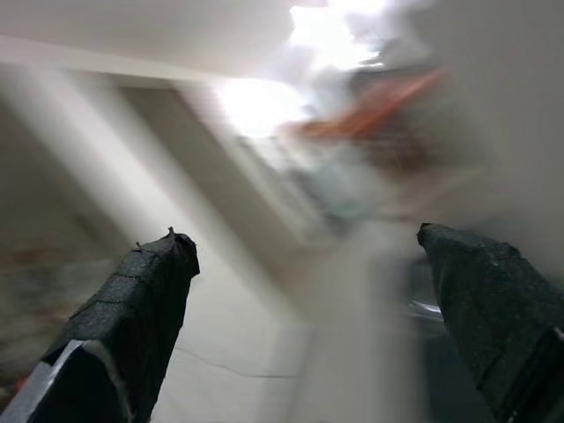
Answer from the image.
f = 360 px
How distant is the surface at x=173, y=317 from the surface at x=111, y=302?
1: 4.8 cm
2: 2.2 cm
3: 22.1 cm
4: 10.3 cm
2
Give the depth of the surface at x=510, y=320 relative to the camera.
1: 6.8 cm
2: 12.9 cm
1
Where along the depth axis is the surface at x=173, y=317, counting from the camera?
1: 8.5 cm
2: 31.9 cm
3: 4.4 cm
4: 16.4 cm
1
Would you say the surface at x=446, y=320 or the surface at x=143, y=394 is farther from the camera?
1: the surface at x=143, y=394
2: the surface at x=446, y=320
2
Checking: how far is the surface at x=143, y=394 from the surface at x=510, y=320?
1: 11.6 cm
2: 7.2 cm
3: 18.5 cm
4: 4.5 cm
2
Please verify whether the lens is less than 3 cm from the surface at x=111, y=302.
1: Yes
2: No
2
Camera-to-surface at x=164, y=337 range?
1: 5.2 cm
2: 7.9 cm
2
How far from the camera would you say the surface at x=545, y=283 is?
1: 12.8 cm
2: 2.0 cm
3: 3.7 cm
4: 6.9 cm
4
